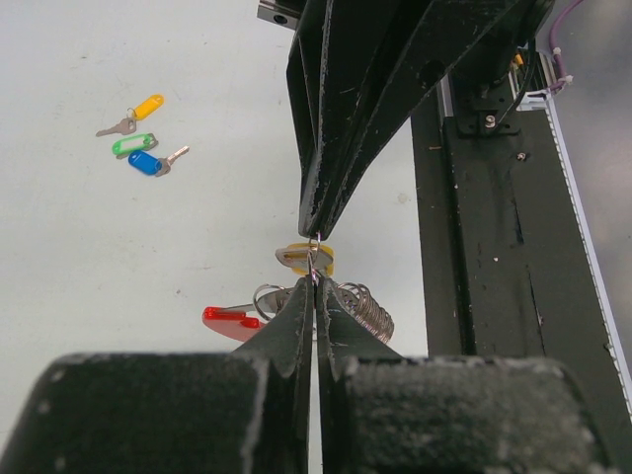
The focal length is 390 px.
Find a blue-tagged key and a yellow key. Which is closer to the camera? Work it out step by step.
Blue-tagged key: at (141, 160), depth ≈ 46.6 cm
Yellow key: at (156, 99), depth ≈ 51.4 cm
Depths: 46.6 < 51.4
Closer to the camera: blue-tagged key
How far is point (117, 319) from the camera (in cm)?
39.0
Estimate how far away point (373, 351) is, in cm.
8.0
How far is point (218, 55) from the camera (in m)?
0.55
